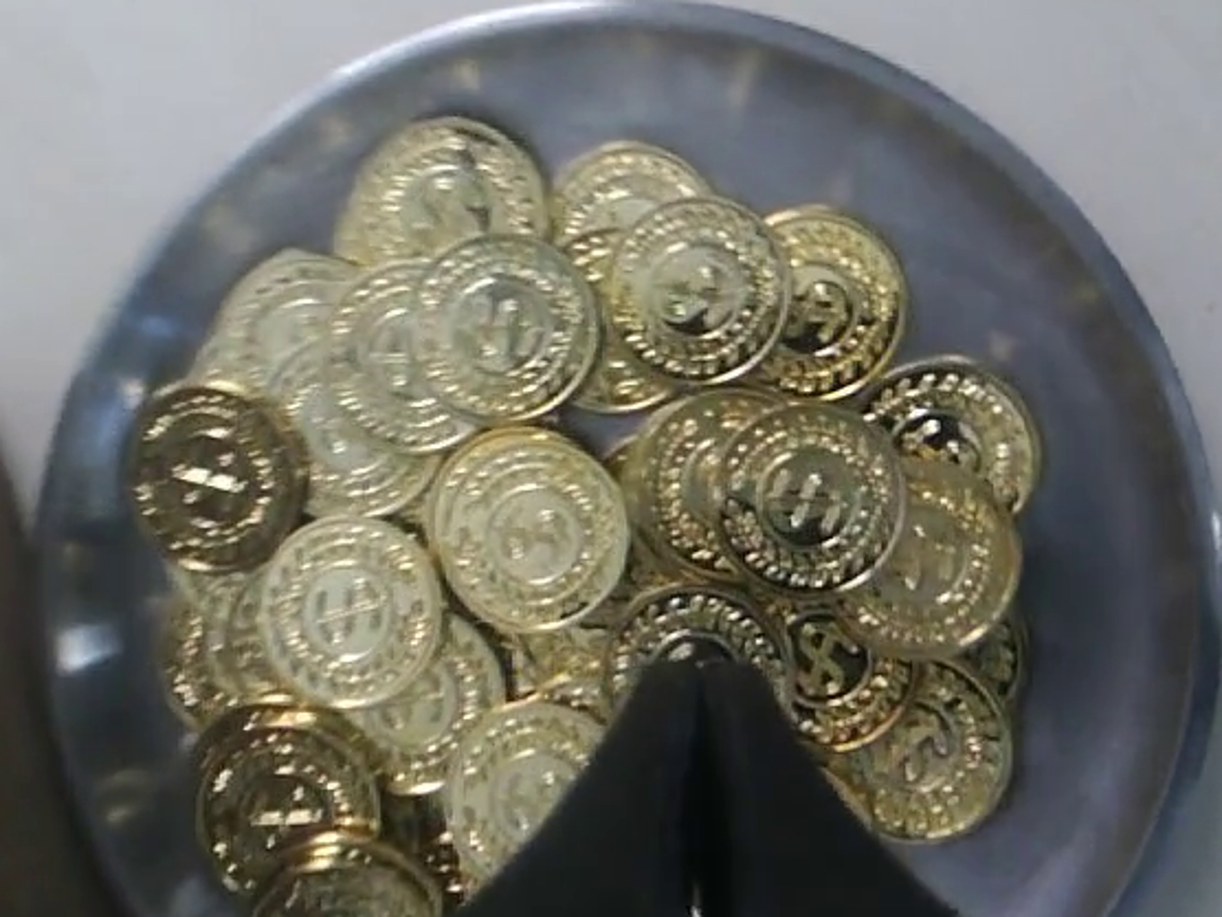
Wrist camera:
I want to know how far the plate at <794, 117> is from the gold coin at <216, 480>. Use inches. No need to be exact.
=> It's about 5 inches.
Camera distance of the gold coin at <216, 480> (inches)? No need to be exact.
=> I'd estimate 8 inches.
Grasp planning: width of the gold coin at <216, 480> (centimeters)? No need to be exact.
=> About 3 centimeters across.
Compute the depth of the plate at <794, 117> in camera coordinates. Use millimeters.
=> Approximately 188 millimeters.
